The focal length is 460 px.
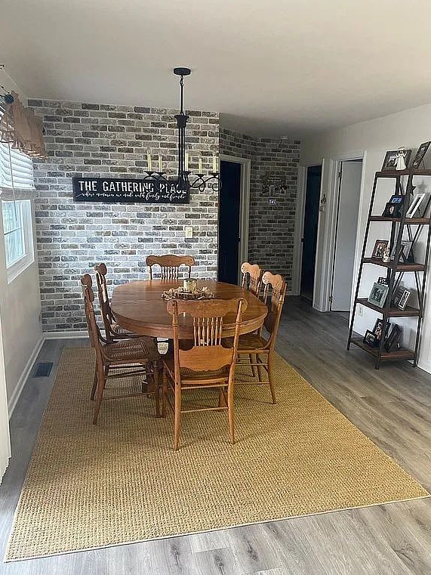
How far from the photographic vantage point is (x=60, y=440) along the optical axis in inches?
115

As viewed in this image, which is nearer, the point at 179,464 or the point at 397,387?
the point at 179,464

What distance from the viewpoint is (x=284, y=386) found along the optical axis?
3836mm

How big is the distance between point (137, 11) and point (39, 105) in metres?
2.74

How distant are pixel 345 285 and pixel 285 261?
1205 mm

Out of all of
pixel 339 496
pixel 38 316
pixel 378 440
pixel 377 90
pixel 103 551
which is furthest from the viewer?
pixel 38 316

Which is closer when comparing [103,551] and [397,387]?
[103,551]

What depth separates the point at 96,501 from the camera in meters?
2.35

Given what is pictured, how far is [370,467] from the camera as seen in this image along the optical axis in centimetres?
272

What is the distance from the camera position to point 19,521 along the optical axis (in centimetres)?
221

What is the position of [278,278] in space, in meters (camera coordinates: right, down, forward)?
(0.47, -0.07, 3.45)

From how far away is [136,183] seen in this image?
15.9 ft

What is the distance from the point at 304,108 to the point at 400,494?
3.53 meters

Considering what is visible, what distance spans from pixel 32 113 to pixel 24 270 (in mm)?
1328

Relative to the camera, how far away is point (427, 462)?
2803mm

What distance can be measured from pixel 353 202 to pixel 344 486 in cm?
436

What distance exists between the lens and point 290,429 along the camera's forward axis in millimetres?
3141

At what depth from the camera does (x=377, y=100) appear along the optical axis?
4.08 meters

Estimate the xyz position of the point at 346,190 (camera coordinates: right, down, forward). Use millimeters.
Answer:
(1717, -1263, 6072)

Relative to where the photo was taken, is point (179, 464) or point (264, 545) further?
point (179, 464)

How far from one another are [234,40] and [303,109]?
2219mm

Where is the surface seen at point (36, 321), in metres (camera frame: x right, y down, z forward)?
(-1.77, 0.34, 4.61)

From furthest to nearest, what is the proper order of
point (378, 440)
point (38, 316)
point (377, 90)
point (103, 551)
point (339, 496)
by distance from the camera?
point (38, 316)
point (377, 90)
point (378, 440)
point (339, 496)
point (103, 551)
